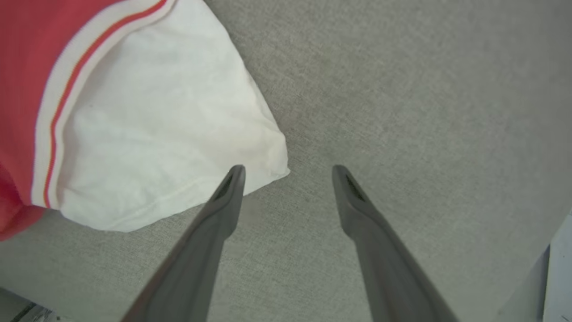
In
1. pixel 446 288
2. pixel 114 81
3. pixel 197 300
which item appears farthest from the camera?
pixel 446 288

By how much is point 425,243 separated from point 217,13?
9.01 inches

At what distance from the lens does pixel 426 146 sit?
6.30 inches

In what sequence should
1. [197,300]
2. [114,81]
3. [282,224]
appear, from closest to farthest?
1. [197,300]
2. [114,81]
3. [282,224]

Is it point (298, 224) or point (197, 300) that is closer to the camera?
point (197, 300)

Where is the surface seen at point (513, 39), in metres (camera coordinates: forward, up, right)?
(0.157, 0.094, 0.178)

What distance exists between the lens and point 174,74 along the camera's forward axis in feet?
0.412

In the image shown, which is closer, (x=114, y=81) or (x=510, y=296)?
(x=114, y=81)

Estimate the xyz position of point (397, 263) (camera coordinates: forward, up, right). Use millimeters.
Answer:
(60, -29, 32)

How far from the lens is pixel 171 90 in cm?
12.9

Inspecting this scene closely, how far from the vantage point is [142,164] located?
0.442 feet

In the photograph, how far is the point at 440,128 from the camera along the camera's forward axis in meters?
0.159

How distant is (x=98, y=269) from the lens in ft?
0.533

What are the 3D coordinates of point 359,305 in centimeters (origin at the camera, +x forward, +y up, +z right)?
(18.6, -12.8, 6.5)

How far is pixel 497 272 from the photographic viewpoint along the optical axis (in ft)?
0.645

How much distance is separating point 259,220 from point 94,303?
0.538ft

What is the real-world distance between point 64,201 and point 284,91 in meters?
0.155

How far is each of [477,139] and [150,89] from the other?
23.6 centimetres

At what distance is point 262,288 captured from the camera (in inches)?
6.80

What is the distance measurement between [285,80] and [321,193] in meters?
0.082

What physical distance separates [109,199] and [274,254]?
0.118 m

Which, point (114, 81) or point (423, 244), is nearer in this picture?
point (114, 81)

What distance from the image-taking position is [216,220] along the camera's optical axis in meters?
0.079
